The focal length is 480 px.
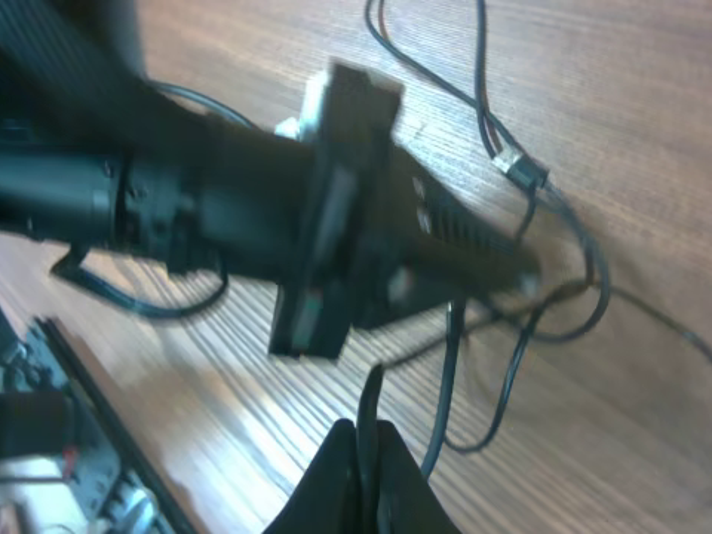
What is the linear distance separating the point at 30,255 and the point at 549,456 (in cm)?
63.8

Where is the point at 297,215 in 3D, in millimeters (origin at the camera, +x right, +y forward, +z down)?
(-19, 157, -17)

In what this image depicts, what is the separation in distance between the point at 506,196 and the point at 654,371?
128 millimetres

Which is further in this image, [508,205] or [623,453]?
[508,205]

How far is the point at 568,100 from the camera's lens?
28.8 centimetres

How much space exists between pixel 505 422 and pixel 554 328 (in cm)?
6.1

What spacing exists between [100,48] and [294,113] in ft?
0.997

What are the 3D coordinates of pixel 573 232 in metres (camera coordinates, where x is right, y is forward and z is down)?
(0.126, 0.274, -0.020)

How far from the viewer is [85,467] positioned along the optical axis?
430mm

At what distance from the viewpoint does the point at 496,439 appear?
278 mm

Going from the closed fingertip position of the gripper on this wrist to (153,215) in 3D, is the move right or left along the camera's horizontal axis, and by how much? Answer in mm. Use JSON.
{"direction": "left", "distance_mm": 65}

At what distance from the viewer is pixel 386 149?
0.557ft

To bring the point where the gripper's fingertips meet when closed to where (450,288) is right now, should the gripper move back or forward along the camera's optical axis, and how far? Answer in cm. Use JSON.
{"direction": "forward", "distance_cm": 8.4}

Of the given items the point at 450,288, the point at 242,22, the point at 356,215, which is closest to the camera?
the point at 356,215

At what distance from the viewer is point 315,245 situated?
15.3cm

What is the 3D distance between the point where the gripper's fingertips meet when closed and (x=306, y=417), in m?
0.269

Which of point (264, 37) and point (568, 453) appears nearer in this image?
point (568, 453)

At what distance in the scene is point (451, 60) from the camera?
336mm

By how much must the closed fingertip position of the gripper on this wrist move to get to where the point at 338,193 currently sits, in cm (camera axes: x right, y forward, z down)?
(-0.7, 4.8, -5.6)

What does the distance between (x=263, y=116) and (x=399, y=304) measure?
30.8 cm

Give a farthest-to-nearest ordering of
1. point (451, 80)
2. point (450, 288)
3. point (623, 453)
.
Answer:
point (451, 80) → point (623, 453) → point (450, 288)

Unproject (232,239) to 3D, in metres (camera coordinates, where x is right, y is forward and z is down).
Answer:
(-0.040, 0.156, -0.009)

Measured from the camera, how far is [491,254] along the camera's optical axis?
0.188 m

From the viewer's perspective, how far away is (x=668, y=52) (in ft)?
0.861

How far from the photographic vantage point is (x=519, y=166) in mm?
297

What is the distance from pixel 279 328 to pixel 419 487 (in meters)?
0.120

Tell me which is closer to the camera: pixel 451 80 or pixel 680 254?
pixel 680 254
